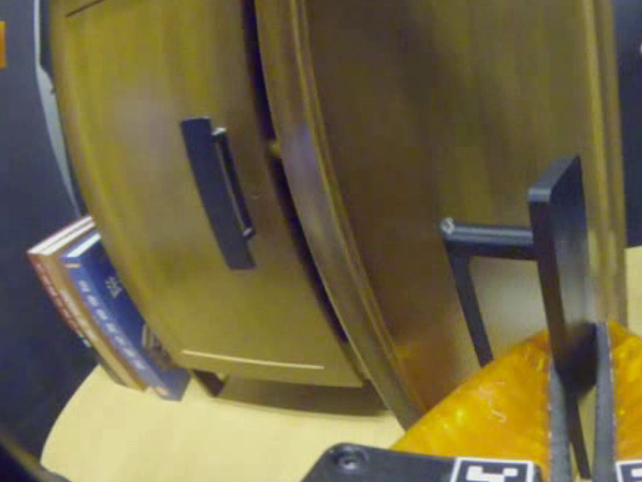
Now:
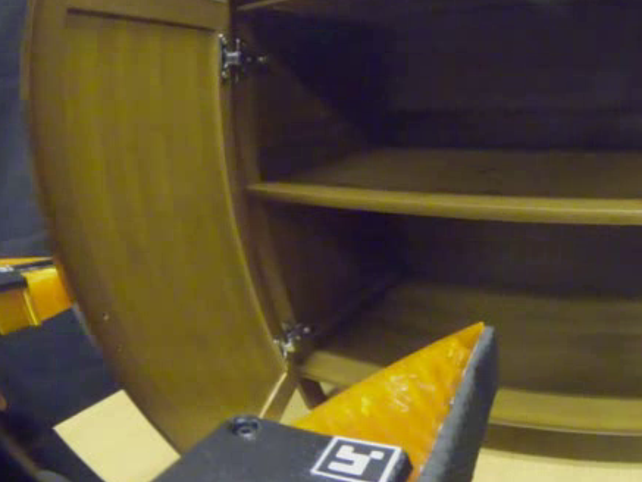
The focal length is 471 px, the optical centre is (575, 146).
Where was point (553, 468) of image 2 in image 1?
hidden
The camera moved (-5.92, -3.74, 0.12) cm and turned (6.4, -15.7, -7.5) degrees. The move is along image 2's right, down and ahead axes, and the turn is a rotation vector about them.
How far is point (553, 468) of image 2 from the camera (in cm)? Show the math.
Match in image 1: hidden, so can't triangulate
Depth by eye ~ 45.4 cm
